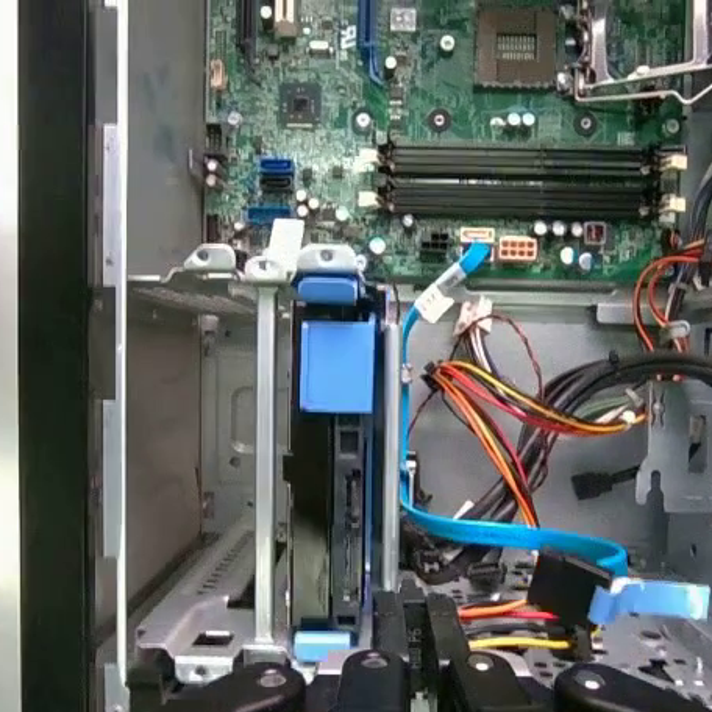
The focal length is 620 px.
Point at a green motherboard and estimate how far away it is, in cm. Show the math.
Position in the image: (414, 125)
Edge pixels: (208, 141), (681, 141)
Size in the image = 681 - 208 = 473 px
Physical size ≈ 24.2 cm
Depth = focal length × physical size / size in the image = 620 × 24.2 / 473 = 31.7 cm
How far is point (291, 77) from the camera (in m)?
0.316
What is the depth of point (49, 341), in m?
0.166
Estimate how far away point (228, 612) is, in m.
0.217
